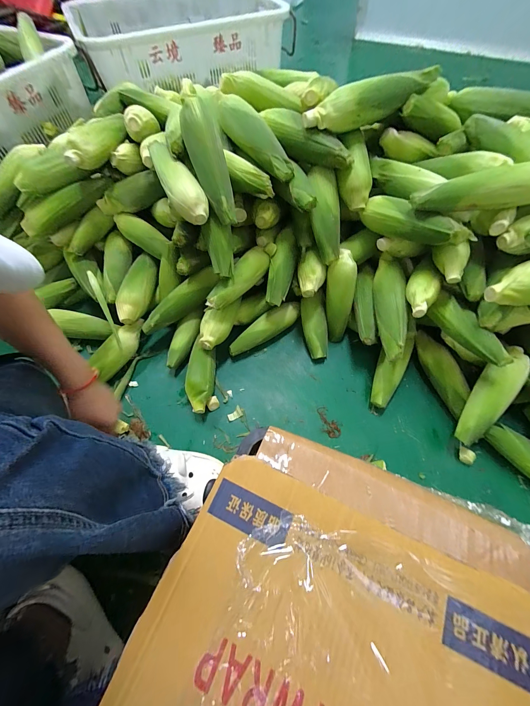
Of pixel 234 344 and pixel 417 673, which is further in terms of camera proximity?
pixel 234 344

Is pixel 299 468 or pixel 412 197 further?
pixel 412 197

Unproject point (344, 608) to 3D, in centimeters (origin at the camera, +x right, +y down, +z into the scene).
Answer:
(7.2, 23.3, 24.8)

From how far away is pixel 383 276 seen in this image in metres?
0.600

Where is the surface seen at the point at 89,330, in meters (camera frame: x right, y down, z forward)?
(-0.434, -0.057, 0.673)

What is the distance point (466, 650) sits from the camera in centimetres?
23.3

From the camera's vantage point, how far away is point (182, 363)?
671 mm

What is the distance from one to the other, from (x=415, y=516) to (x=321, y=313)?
18.66 inches

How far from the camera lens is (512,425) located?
597 mm

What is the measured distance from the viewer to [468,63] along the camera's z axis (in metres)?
1.612

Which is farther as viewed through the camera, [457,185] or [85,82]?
[85,82]

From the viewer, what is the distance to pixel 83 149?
0.565m

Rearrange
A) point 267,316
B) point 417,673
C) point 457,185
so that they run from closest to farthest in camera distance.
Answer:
point 417,673, point 457,185, point 267,316

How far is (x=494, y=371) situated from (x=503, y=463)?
8.10 inches

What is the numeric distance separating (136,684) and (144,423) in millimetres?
444

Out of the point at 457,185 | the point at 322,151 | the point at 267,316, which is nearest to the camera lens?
the point at 457,185

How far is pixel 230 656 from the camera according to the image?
9.38 inches

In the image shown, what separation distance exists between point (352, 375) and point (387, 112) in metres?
0.548

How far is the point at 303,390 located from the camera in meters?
0.660

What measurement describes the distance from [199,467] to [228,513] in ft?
0.806

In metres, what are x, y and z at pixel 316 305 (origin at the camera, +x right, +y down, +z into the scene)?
(0.125, -0.116, 0.668)

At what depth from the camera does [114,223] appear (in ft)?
2.335
